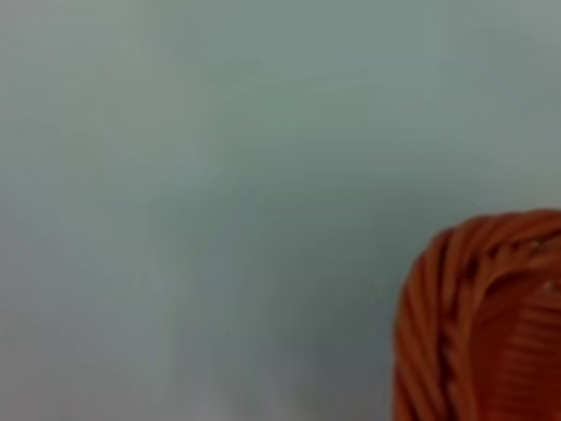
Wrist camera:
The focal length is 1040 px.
Does the camera see the surface at x=359, y=413 from a shorter distance than the surface at x=438, y=90?
Yes
The surface at x=404, y=129 — depth, in mm?
352 mm
Calculate the distance from the surface at x=359, y=413 to the surface at x=525, y=110. Measure in mm.
136 mm
Find the depth of the surface at x=206, y=167. Measure in mm.
322 mm
Find the distance between the surface at x=208, y=88 and the surface at x=404, y=129. Measure in mm.
68 mm
Between the surface at x=206, y=167 and the surface at x=438, y=90, how far is it, in mm?
94 mm
Estimate the distance between the camera and the surface at x=525, y=110. Measure in mm.
372 mm
